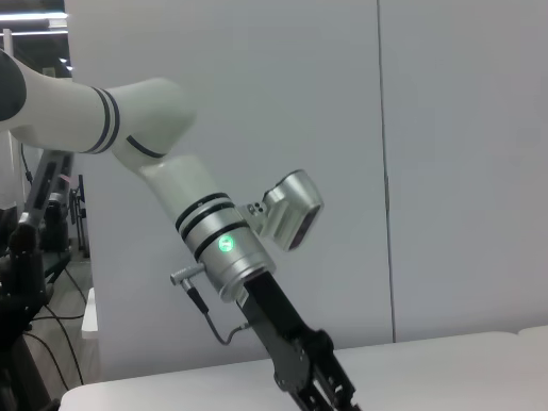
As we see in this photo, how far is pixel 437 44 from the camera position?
2.858 ft

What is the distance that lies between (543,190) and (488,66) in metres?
0.19

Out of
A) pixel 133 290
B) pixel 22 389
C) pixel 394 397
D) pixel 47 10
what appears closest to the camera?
pixel 394 397

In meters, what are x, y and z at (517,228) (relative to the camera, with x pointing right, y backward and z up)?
(0.346, -0.936, -0.032)

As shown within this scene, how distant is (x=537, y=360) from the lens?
771 mm

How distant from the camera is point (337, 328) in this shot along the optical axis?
91.4 cm

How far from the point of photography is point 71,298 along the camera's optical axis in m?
3.16

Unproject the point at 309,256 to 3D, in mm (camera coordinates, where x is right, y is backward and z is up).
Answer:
(48, -890, -70)

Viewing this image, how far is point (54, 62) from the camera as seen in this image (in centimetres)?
563.1

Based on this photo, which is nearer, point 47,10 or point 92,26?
point 92,26

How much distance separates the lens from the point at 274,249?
0.88 m

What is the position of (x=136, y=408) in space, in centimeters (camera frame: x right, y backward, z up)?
(-15.2, -71.9, -22.5)

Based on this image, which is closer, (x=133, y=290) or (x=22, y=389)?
(x=133, y=290)

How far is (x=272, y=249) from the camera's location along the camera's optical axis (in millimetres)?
877

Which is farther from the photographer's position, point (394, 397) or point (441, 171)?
point (441, 171)

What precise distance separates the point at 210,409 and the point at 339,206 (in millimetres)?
328

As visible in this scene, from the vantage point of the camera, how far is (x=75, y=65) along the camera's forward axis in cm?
79.7

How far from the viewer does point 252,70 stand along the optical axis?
83.5 cm

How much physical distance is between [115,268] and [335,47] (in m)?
0.41

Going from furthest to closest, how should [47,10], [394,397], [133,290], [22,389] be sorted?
1. [47,10]
2. [22,389]
3. [133,290]
4. [394,397]

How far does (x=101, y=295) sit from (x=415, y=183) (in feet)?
1.48

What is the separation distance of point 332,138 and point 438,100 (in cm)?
15.5

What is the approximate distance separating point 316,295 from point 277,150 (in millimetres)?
211
